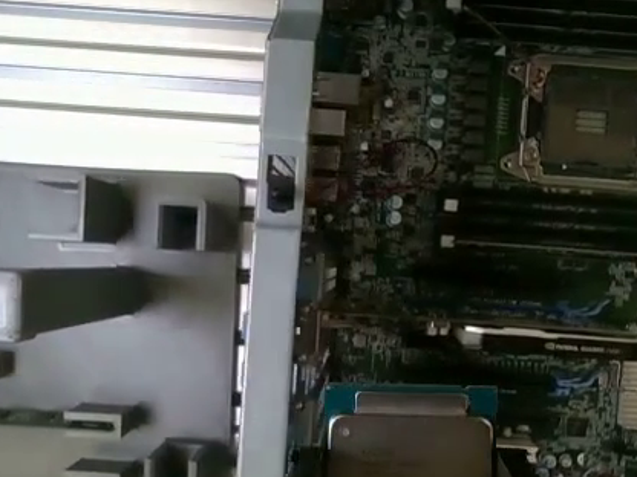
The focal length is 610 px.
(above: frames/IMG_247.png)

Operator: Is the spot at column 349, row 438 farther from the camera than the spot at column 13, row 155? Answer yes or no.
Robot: no
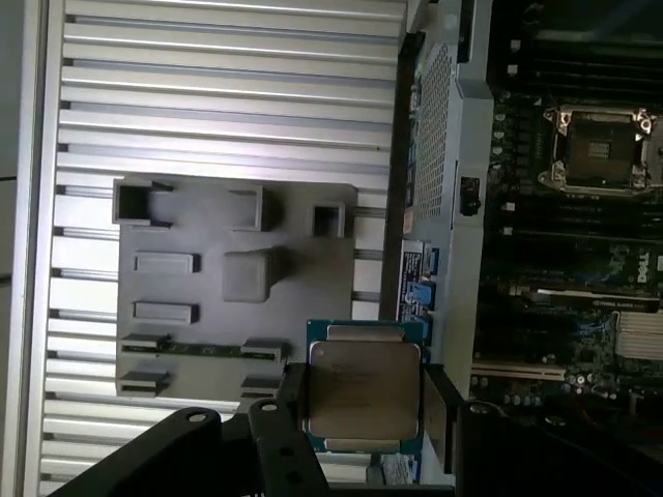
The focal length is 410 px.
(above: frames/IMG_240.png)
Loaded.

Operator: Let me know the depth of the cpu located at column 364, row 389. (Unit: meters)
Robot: 0.157 m
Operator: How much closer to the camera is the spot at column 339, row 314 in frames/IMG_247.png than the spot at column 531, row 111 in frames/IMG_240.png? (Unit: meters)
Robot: 0.051 m
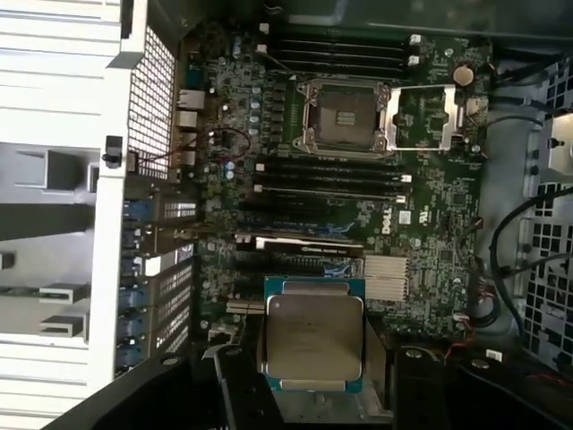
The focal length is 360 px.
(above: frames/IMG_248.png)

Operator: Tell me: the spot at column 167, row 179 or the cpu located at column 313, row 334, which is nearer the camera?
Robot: the cpu located at column 313, row 334
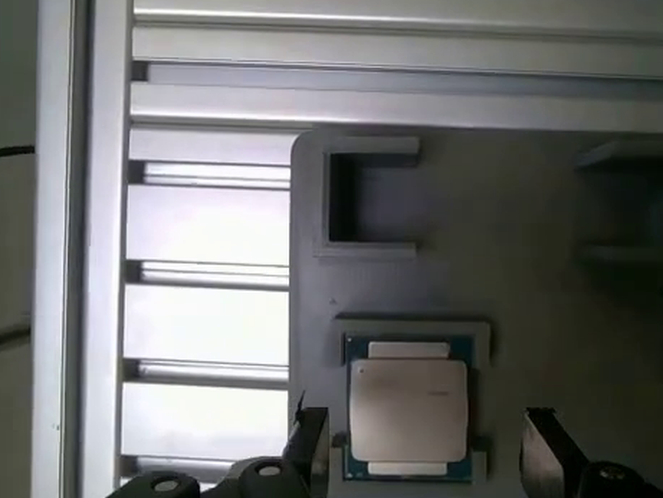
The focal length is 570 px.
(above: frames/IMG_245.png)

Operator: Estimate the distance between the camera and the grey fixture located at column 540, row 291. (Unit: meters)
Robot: 0.210 m
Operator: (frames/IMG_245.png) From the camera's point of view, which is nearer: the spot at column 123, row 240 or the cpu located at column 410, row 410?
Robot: the cpu located at column 410, row 410
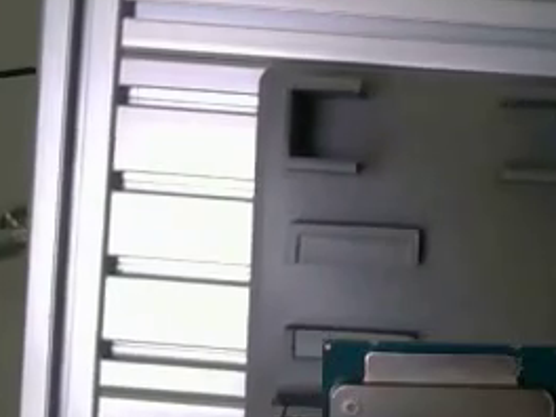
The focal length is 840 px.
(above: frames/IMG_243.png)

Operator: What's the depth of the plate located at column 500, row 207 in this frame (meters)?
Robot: 0.367 m
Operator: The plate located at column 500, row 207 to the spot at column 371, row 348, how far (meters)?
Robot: 0.224 m
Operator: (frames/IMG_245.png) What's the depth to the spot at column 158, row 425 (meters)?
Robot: 0.235 m
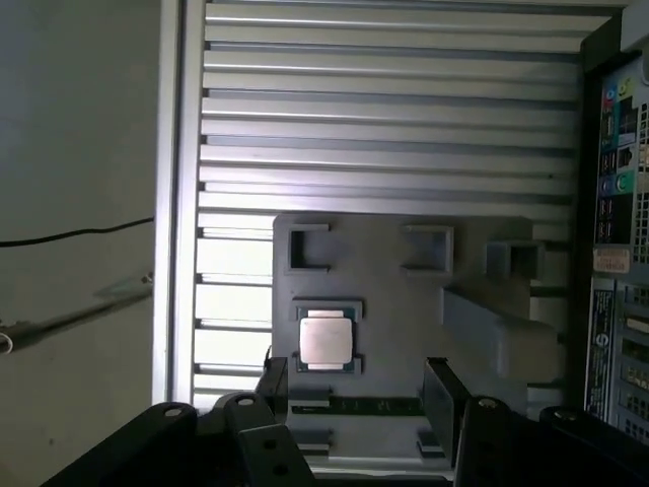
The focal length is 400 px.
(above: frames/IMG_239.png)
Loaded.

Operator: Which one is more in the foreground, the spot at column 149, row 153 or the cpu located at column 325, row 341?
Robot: the cpu located at column 325, row 341
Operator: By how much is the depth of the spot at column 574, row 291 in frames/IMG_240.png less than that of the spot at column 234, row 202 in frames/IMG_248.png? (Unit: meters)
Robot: 0.071 m
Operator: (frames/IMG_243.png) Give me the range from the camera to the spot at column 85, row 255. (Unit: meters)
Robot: 0.399 m
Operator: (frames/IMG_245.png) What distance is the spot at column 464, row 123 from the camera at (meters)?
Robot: 0.217 m
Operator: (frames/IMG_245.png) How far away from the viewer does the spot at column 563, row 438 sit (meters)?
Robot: 0.126 m
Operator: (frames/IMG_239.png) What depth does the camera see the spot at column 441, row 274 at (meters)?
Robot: 0.298 m
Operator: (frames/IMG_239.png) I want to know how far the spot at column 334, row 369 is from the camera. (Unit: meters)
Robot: 0.330 m
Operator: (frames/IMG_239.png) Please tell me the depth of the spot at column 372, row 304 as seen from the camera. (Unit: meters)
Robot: 0.338 m
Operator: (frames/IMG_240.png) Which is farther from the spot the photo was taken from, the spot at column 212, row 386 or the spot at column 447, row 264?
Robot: the spot at column 212, row 386
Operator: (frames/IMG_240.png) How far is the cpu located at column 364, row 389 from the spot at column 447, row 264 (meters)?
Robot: 0.088 m
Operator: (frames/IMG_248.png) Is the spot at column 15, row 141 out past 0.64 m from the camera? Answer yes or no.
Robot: no
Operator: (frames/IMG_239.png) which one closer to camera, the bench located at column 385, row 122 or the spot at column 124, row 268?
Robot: the bench located at column 385, row 122
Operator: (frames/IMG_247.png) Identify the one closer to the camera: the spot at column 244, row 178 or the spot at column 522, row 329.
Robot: the spot at column 522, row 329
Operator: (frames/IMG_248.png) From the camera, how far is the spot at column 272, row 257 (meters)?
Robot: 0.364 m
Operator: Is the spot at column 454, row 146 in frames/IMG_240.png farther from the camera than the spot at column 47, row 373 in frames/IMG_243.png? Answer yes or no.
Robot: no
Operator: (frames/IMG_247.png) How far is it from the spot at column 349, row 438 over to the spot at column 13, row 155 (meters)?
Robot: 0.338 m
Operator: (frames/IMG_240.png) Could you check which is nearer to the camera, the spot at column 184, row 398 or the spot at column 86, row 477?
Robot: the spot at column 86, row 477
